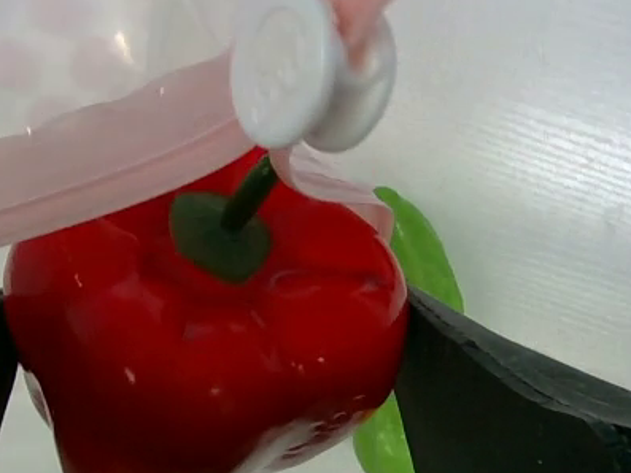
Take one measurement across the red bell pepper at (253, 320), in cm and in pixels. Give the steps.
Actual size ≈ 6.7 cm
Endpoints: (46, 402), (395, 265)
Apparent size = √((395 − 46)² + (402 − 265)²) = 375 px
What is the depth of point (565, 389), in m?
0.083
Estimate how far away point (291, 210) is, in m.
0.118
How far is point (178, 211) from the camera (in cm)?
11.2
